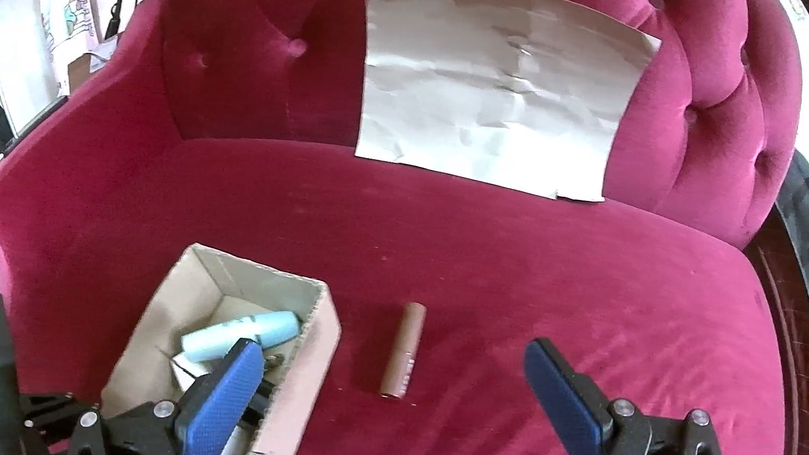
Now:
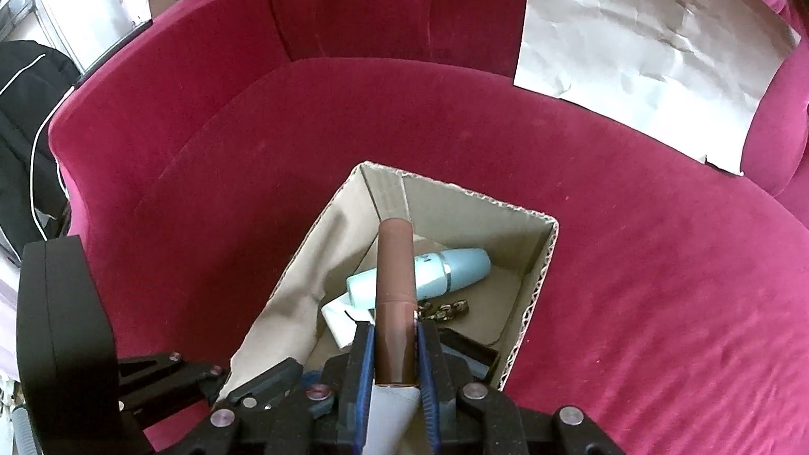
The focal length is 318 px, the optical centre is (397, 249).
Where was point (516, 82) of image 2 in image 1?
[358, 153]
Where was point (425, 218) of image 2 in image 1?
[248, 288]
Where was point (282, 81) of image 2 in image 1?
[169, 162]
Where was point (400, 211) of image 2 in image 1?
[228, 282]
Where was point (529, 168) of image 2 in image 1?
[354, 234]
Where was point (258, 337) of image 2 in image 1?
[122, 381]
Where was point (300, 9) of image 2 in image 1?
[189, 91]
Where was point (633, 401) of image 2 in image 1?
[462, 439]
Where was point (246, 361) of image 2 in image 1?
[115, 401]
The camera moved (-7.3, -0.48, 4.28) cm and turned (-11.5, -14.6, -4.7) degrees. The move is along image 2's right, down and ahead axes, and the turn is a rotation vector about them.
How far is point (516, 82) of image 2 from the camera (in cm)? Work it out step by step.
Match in image 1: (358, 153)
Lens distortion: too large to triangulate
Estimated depth ~ 29.8 cm
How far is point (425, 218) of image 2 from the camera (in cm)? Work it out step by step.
Match in image 1: (248, 288)
Lens distortion: too large to triangulate
Estimated depth ~ 20.4 cm
